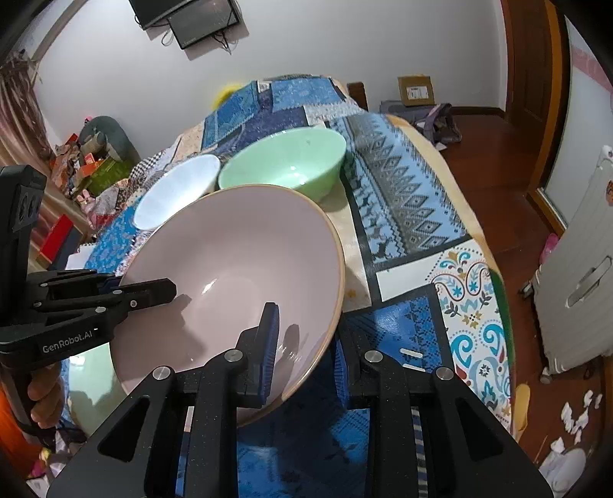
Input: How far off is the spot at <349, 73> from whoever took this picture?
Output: 46.5 inches
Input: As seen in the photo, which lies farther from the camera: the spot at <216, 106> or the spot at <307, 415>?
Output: the spot at <216, 106>
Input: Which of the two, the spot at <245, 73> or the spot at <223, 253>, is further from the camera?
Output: the spot at <245, 73>
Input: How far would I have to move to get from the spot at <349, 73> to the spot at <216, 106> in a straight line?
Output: 35.8 inches
